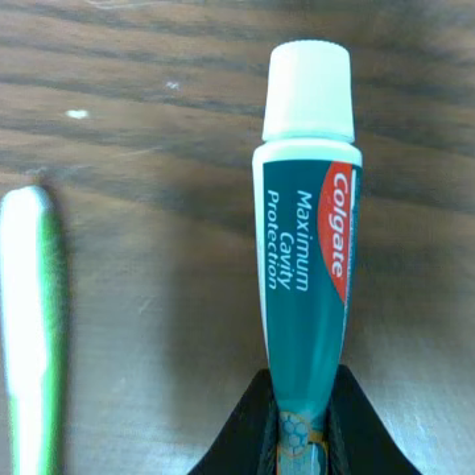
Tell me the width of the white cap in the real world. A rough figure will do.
16 millimetres
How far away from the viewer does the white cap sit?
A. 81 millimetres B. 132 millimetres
A.
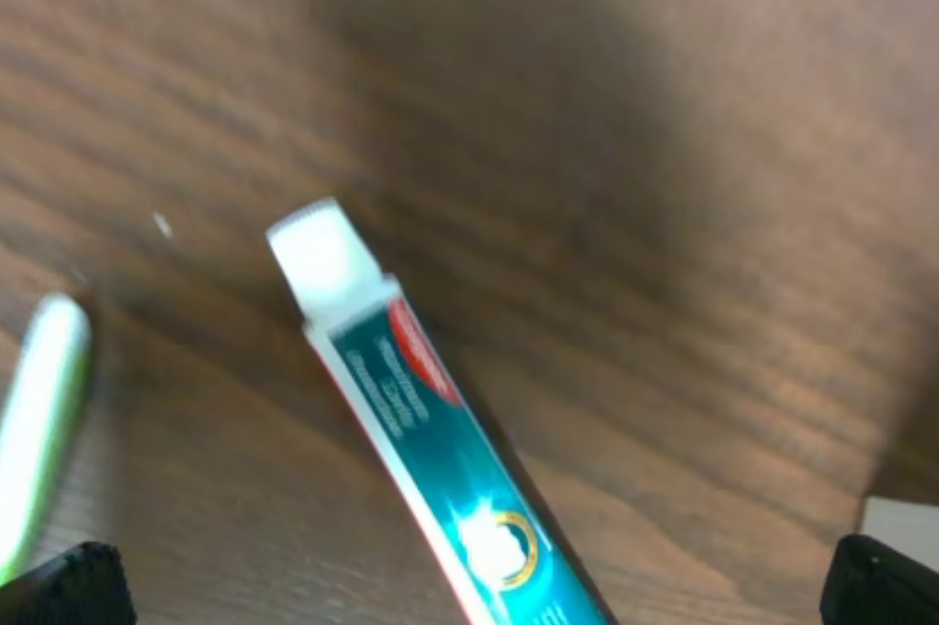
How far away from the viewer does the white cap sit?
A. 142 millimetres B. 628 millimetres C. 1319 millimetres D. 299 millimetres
A.
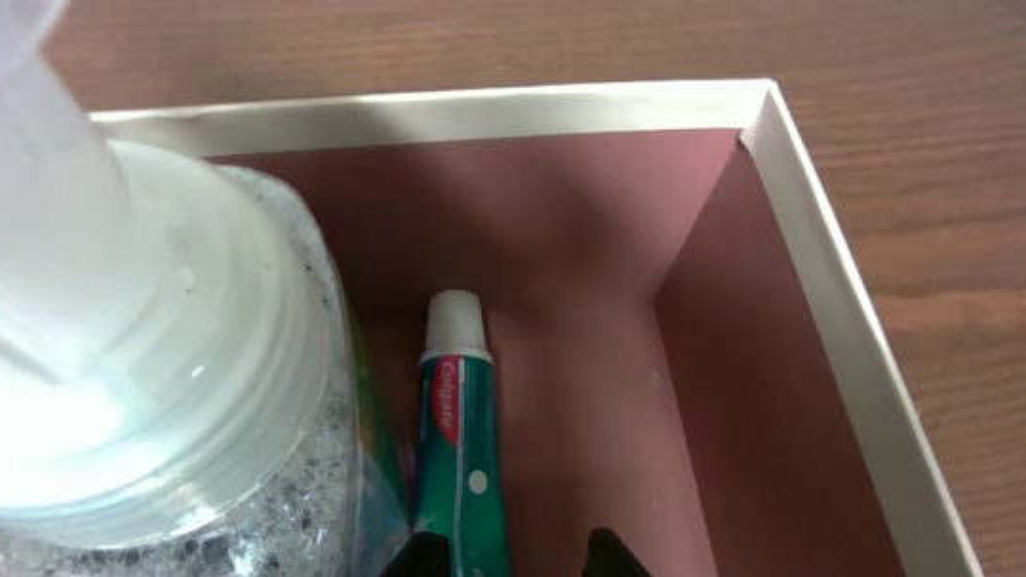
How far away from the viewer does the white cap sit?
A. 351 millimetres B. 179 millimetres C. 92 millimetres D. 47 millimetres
B.
